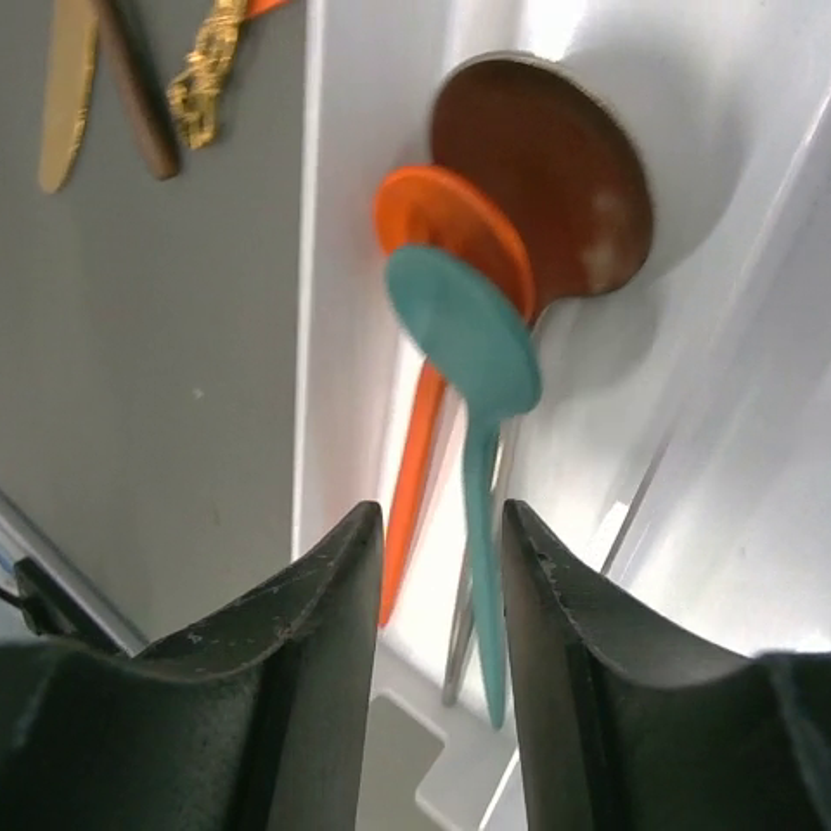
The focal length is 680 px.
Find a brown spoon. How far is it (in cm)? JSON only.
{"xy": [518, 128], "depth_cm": 11.0}
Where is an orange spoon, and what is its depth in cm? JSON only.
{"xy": [426, 206], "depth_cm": 12.7}
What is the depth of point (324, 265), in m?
0.14
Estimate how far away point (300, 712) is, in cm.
6.8
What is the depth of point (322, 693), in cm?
7.9
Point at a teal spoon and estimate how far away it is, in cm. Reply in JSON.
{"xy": [464, 324], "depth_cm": 13.4}
